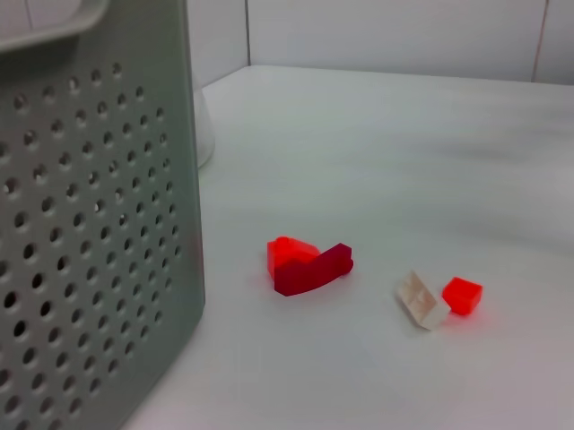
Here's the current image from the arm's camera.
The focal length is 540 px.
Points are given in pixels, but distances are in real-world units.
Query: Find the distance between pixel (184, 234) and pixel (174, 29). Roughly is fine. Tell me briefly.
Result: The straight-line distance between pixel (184, 234) and pixel (174, 29) is 3 in.
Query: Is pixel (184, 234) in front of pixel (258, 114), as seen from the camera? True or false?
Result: True.
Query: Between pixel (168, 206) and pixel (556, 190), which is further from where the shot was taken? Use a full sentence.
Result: Of pixel (556, 190) and pixel (168, 206), the one sitting further away is pixel (556, 190).
